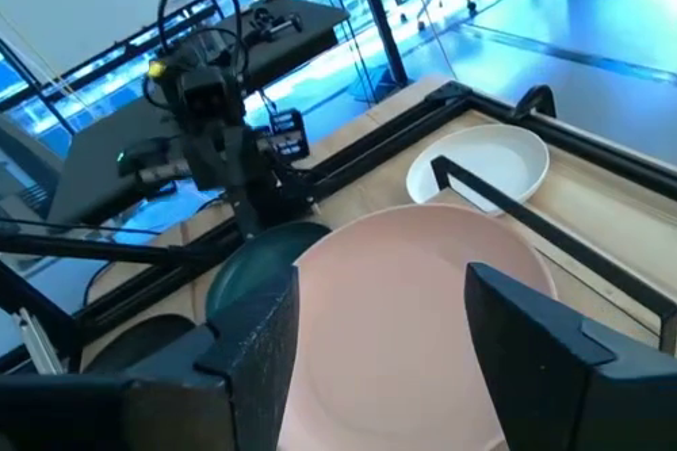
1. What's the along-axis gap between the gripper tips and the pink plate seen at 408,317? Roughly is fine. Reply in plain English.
Along the gripper's pointing direction, the pink plate seen at 408,317 lies ahead of the fingertips by 16 centimetres.
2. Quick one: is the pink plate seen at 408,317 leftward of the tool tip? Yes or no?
No.
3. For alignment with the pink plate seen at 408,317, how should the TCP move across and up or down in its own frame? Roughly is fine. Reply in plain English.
The in-plane displacement from the gripper axis to the pink plate seen at 408,317 amounts to 3 centimetres right and 12 centimetres down.
